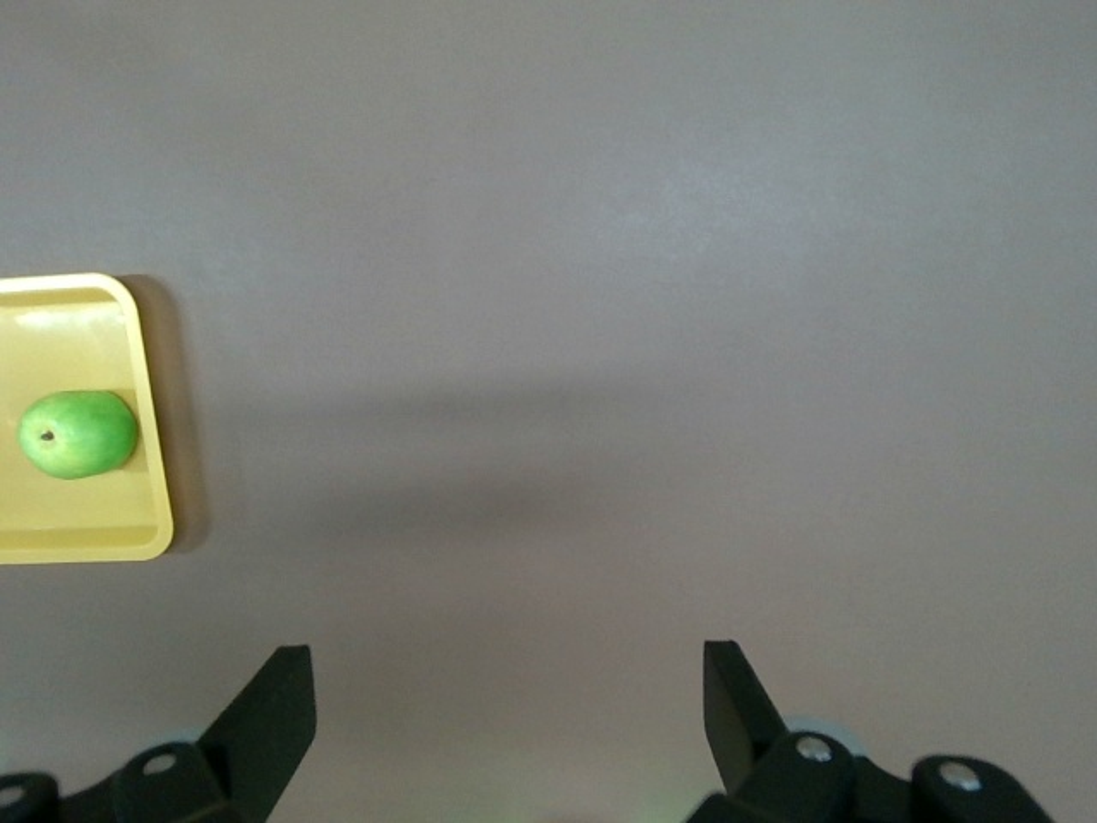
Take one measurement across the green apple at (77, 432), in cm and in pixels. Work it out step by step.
Real span ≈ 7.4 cm
Edge pixels: (77, 391), (77, 477)
Span in the image = 477 - 391 = 86 px
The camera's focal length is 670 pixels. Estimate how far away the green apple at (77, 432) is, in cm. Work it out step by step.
Depth = focal length · real span / span in the image = 670 · 7.4 / 86 = 57.7 cm
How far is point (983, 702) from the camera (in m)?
0.60
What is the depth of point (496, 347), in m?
0.57
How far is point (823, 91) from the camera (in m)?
0.51
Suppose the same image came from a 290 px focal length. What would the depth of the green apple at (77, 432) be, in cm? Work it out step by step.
Depth = focal length · real span / span in the image = 290 · 7.4 / 86 = 25.0 cm
